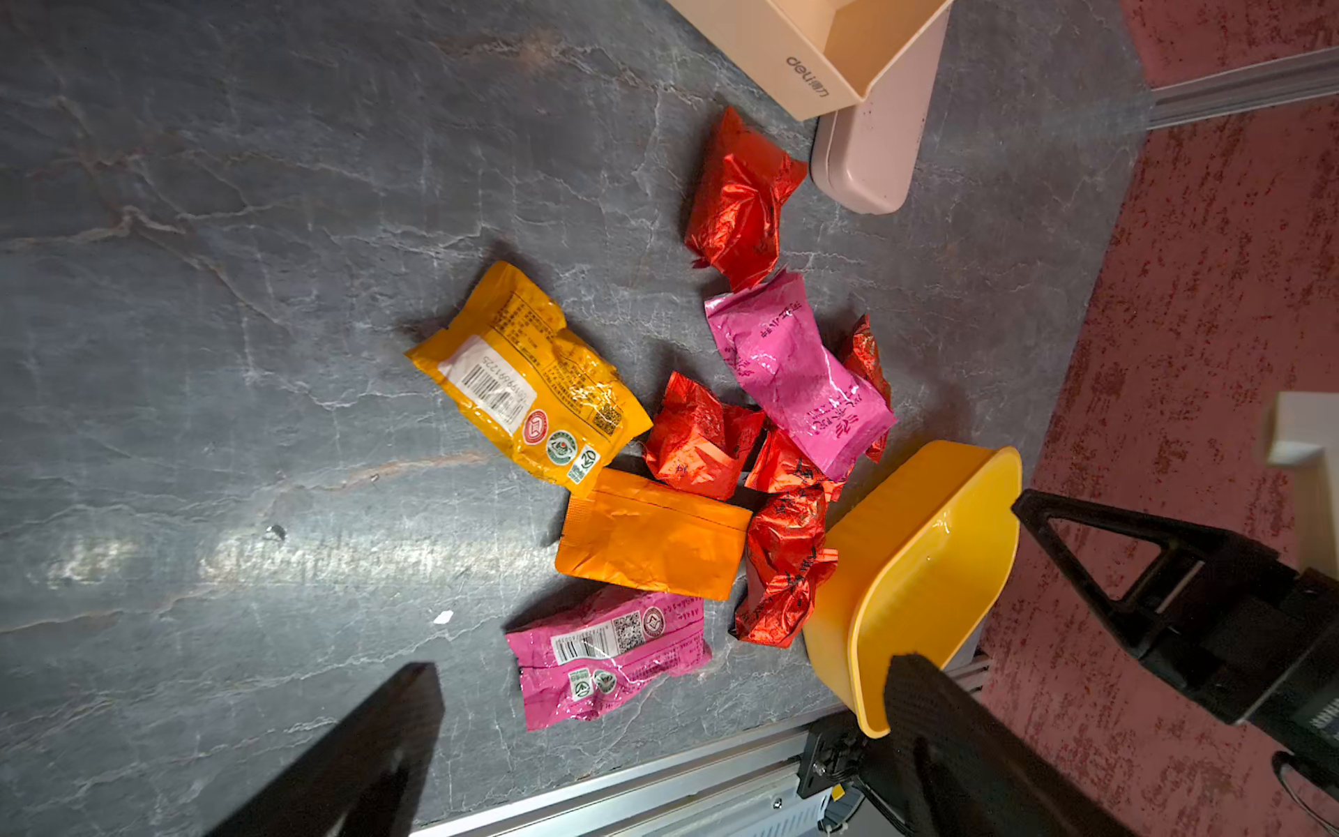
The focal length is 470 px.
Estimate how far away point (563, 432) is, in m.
0.218
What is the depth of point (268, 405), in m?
0.176
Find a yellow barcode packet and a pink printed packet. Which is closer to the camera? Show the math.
Yellow barcode packet: at (537, 390), depth ~ 20.0 cm
Pink printed packet: at (825, 405), depth ~ 27.2 cm
Comparison: 20.0 < 27.2
Closer: yellow barcode packet
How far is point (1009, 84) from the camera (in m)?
0.401
